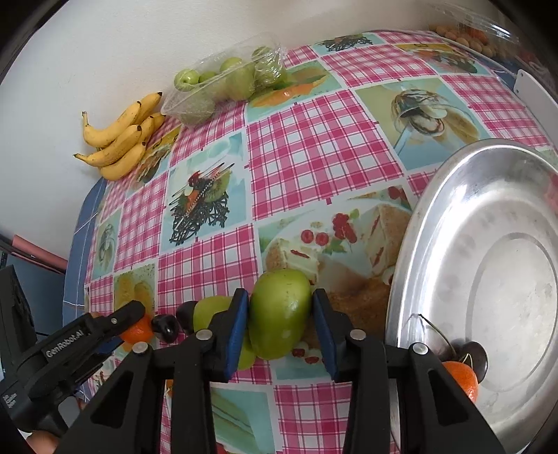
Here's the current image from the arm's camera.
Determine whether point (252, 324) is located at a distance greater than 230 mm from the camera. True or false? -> False.
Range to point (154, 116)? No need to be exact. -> It's roughly 325 mm from the lens.
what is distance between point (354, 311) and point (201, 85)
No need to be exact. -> About 289 mm apart.
